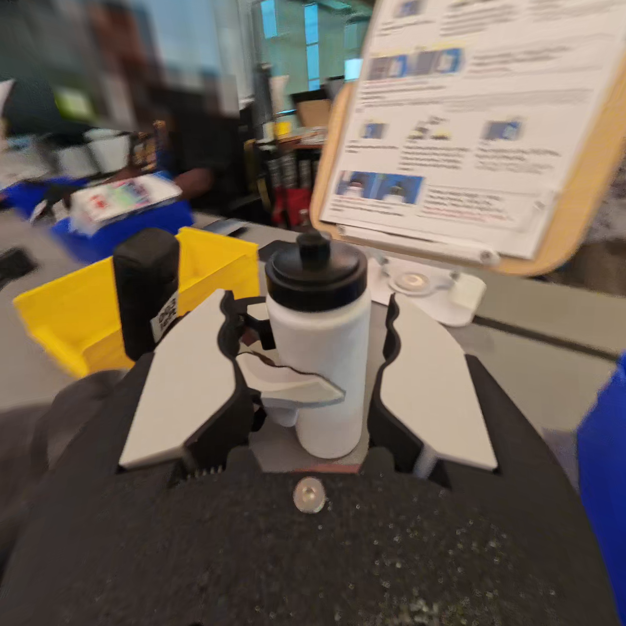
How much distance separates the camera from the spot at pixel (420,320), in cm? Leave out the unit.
10
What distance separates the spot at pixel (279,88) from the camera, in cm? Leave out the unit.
297
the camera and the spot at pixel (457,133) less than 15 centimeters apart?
No
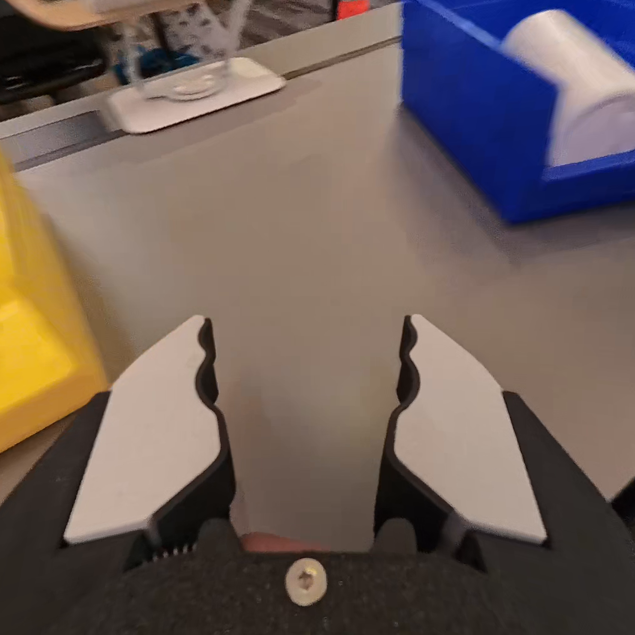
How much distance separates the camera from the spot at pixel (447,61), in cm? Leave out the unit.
32
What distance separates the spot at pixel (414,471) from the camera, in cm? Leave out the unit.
7
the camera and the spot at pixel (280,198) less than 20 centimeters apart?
No
